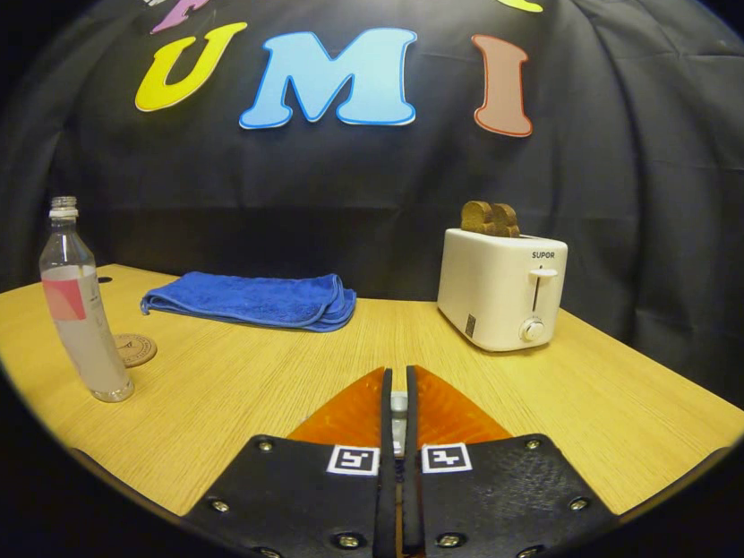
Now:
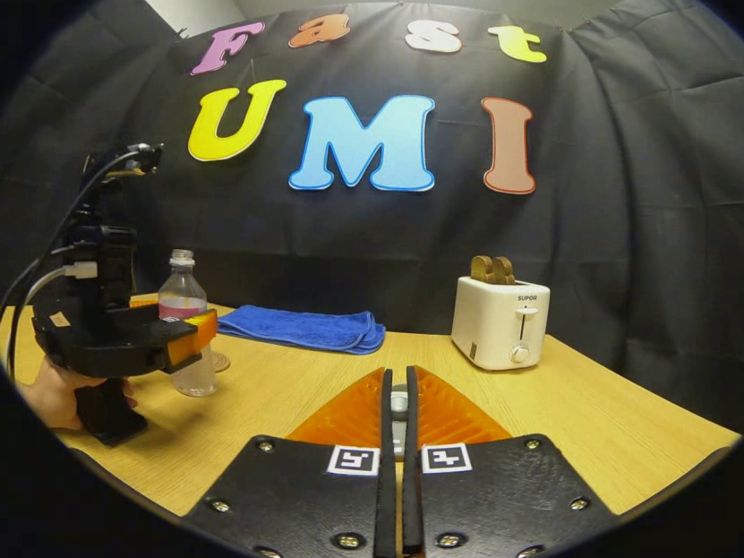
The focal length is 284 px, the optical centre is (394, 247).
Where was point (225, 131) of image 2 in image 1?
[174, 78]
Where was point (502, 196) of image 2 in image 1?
[495, 138]
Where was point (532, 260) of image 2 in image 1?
[530, 212]
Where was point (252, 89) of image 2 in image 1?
[209, 34]
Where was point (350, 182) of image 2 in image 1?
[312, 117]
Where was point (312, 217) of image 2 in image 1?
[265, 161]
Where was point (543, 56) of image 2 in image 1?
[539, 8]
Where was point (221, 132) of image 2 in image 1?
[170, 80]
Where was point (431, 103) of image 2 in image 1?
[412, 36]
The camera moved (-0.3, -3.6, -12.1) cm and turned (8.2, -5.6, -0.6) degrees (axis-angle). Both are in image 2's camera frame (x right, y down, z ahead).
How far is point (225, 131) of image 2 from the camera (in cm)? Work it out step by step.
Match in image 1: (174, 78)
Lens distortion: too large to triangulate
Depth ≈ 64.2 cm
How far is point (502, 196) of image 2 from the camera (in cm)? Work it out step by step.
Match in image 1: (495, 138)
Lens distortion: too large to triangulate
Depth ≈ 64.8 cm
